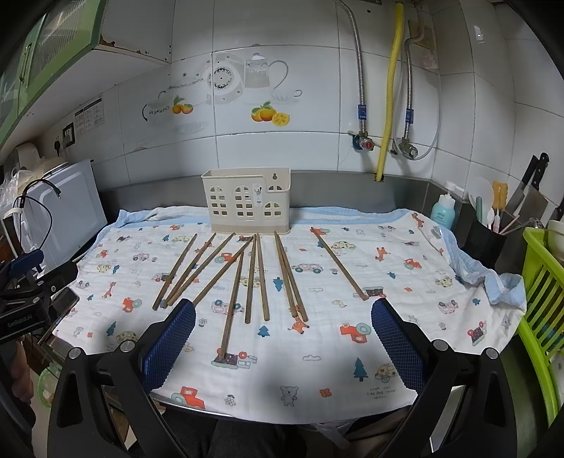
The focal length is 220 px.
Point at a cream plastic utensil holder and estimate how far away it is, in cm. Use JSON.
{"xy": [247, 201], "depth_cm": 46.2}
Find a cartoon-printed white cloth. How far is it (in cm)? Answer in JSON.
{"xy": [328, 367], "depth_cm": 23.1}
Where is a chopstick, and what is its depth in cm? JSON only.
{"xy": [351, 280], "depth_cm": 36.1}
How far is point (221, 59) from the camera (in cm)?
40.5
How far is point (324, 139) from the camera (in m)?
0.53
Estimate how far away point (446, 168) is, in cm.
47.7
